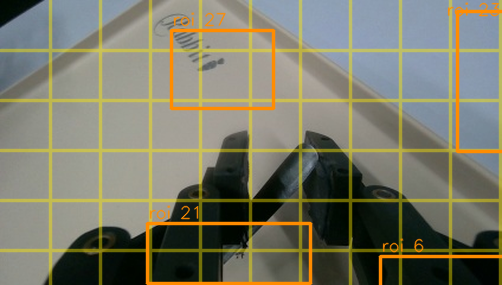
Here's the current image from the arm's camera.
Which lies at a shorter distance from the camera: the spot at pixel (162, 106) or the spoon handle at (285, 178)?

spoon handle at (285, 178)

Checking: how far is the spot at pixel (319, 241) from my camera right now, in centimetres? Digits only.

10.7

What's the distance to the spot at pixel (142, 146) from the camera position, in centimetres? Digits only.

16.5

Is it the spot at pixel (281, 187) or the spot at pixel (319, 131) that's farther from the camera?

spot at pixel (319, 131)

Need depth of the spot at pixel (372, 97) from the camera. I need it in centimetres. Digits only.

12.2

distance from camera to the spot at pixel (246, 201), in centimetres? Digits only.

7.9

